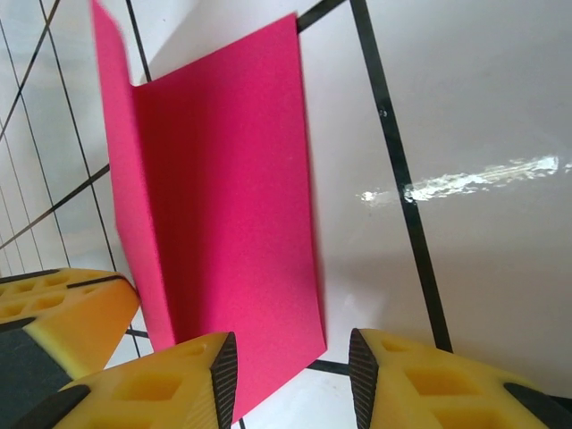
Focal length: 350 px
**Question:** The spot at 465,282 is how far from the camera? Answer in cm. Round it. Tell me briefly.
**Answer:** That's 8 centimetres.

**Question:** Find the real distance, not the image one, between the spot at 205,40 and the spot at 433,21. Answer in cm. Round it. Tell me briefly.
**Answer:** I'd say 8 centimetres.

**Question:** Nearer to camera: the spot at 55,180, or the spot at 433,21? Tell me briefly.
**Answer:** That would be the spot at 433,21.

